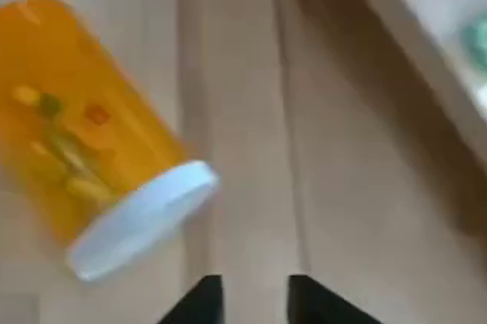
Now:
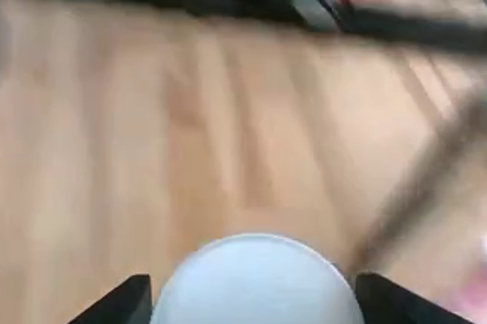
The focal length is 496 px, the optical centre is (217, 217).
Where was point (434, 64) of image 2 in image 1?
out of view
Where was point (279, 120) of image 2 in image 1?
out of view
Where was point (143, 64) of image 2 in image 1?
out of view
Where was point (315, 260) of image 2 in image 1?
moved
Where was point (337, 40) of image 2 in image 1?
out of view
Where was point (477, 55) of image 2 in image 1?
out of view
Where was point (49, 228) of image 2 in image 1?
out of view
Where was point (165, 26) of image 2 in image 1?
out of view
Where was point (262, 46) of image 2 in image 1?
out of view
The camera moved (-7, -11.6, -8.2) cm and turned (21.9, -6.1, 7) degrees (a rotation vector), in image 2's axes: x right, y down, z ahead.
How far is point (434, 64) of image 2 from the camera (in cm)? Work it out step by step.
In image 1: out of view, so can't triangulate
Depth ≈ 61.0 cm
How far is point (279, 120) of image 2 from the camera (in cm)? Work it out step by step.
In image 1: out of view, so can't triangulate
Depth ≈ 46.2 cm
